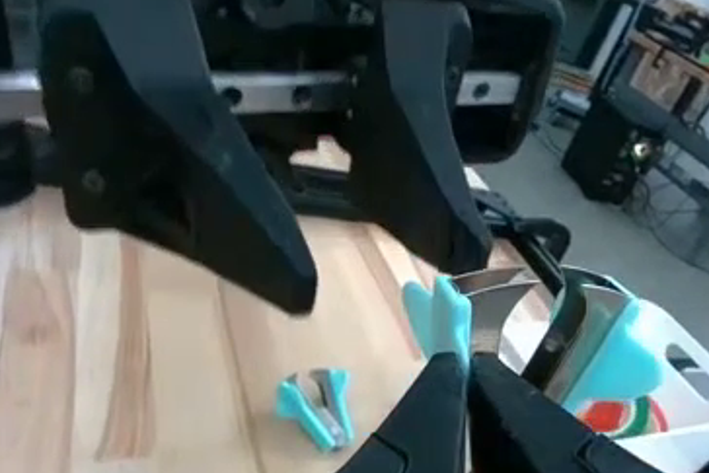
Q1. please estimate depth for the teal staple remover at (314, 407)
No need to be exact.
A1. 16in.

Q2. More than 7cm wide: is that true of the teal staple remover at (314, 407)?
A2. No.

